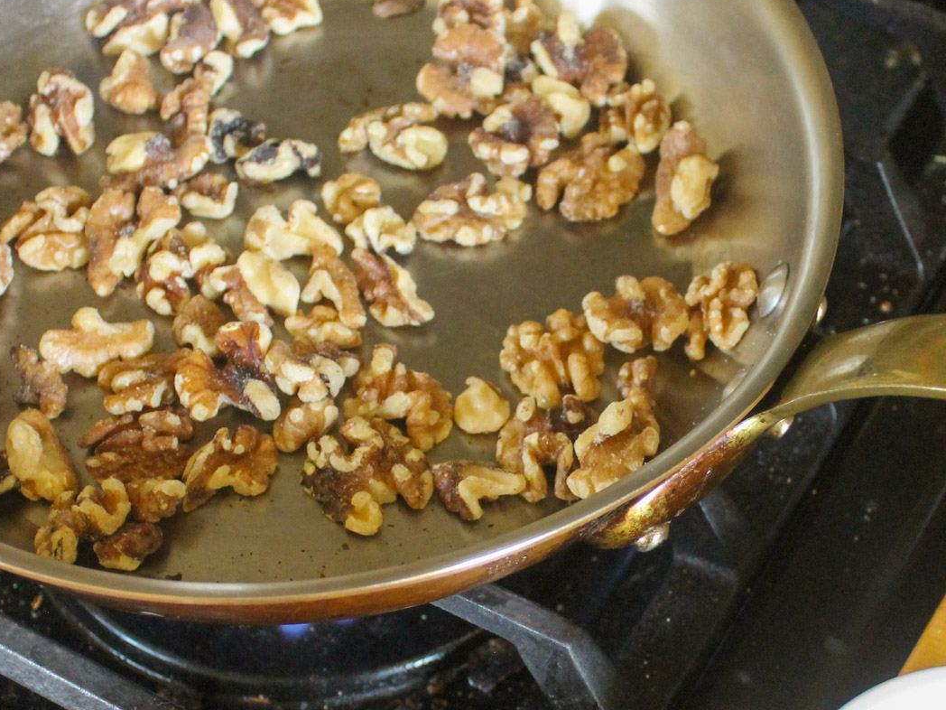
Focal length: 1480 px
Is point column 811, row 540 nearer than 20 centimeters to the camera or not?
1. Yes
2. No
2

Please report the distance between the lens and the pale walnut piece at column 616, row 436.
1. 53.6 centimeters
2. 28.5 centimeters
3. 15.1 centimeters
2

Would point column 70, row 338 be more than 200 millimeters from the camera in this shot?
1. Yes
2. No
1

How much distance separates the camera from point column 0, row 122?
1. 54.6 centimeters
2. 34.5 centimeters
2

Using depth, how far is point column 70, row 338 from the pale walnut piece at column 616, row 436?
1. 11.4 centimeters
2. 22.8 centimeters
1

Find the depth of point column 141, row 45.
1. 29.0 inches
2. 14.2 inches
2

